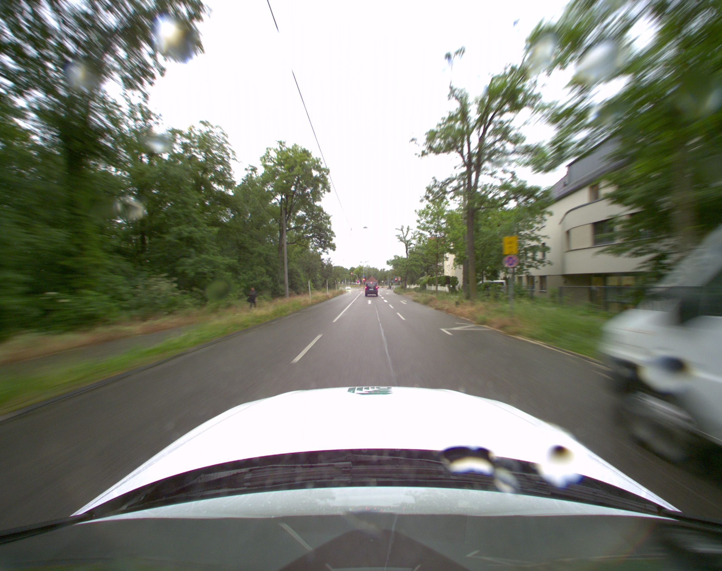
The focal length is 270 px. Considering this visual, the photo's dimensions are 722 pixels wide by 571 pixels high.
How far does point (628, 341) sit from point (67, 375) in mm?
8435

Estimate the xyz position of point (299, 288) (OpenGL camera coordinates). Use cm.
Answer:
(-1005, -67, -4104)

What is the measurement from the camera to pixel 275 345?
24.4ft

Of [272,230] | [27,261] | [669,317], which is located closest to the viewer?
[669,317]

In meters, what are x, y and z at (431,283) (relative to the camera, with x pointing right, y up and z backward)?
(10.39, 0.14, -43.01)

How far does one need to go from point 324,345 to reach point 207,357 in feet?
9.05

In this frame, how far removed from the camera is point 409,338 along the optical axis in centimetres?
787

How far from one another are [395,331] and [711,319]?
749 cm

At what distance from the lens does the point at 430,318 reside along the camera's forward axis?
1281 centimetres

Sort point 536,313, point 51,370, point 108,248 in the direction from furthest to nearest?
point 108,248 → point 536,313 → point 51,370

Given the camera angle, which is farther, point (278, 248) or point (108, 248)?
point (278, 248)

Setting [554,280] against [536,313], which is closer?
[536,313]

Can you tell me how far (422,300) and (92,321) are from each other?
18.7 metres

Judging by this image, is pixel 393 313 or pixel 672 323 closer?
pixel 672 323

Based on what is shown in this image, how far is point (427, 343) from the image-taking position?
722 centimetres

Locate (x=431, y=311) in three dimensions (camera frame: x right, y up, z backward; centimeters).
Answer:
(389, -165, -1612)

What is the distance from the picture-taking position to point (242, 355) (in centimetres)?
643

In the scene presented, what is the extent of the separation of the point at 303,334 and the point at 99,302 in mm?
8513

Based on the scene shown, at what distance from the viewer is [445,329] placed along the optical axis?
939cm

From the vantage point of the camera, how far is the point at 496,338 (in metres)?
7.91

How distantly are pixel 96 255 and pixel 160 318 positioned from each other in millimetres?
4067

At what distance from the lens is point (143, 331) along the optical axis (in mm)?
11025

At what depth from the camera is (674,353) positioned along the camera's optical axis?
2258 mm
